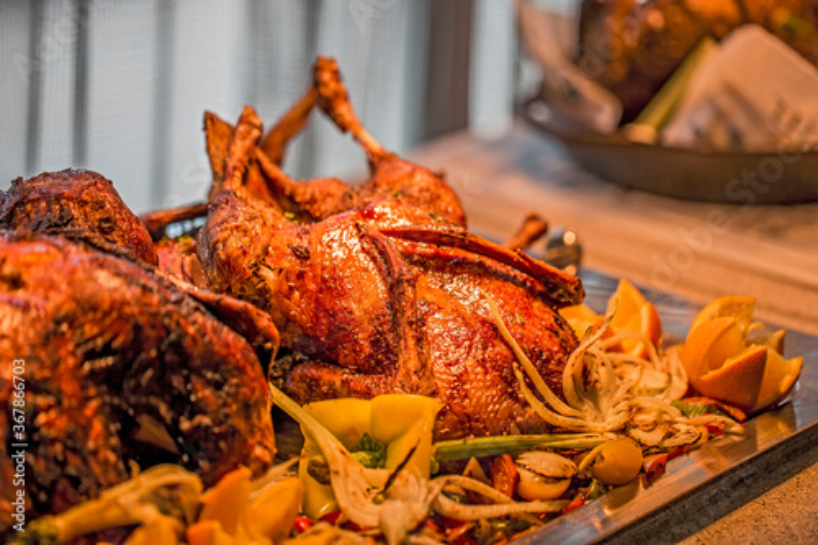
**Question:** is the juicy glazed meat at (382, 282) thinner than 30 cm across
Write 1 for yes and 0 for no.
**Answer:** 1

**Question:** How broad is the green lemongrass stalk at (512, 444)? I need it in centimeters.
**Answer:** The green lemongrass stalk at (512, 444) measures 1.0 cm across.

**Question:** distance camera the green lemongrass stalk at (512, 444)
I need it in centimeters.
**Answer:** From the viewpoint of this photo, the green lemongrass stalk at (512, 444) is 83.8 cm away.

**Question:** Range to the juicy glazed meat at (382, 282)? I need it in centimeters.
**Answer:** The z-distance from the camera to the juicy glazed meat at (382, 282) is 87.2 cm.

